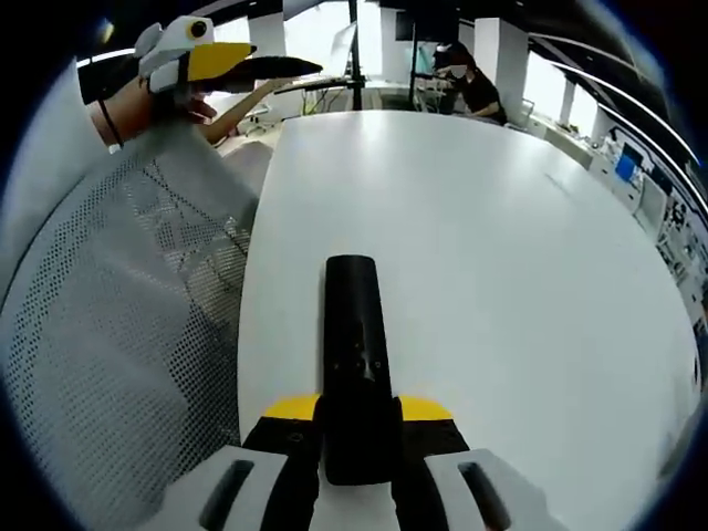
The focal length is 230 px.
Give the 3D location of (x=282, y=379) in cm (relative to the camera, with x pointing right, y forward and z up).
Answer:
(-4.4, 13.0, -5.9)

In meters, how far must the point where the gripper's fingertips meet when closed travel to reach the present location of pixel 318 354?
0.038

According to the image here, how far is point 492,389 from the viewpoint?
0.389 ft

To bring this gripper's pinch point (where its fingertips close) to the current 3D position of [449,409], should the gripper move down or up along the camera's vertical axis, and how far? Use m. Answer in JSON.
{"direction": "down", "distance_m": 0.019}

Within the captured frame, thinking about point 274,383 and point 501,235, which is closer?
point 274,383

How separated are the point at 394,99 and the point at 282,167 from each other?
202.4 centimetres

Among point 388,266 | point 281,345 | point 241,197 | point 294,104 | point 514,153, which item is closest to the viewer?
point 281,345

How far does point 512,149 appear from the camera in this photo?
16.52 inches

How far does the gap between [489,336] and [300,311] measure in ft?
0.443

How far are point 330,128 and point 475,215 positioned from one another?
0.398m

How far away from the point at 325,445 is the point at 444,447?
5.8 cm

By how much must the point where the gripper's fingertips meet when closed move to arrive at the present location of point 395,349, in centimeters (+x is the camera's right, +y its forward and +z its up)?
(1.4, 1.4, 1.4)

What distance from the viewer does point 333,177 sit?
0.279m

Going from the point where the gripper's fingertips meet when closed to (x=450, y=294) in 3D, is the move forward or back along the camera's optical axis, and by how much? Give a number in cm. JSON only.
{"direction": "forward", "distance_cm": 3.7}

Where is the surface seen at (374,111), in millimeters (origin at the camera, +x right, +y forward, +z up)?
(61, 581, 538)

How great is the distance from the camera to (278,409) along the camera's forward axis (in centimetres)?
8.7

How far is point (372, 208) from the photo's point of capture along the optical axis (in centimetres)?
23.2

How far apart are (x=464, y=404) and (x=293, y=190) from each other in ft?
0.902

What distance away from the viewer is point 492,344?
138 mm

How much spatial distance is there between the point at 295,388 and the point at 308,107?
10.848ft

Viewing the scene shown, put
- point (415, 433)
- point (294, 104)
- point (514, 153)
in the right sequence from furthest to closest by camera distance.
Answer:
point (294, 104) → point (514, 153) → point (415, 433)

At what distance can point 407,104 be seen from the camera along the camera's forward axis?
1.550m

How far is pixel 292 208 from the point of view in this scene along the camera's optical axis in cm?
23.8

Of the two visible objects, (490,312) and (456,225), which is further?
(456,225)

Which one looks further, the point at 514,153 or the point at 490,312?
the point at 514,153

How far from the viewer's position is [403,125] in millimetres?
460

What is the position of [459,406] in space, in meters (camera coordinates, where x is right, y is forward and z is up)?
(0.063, 0.115, -0.074)
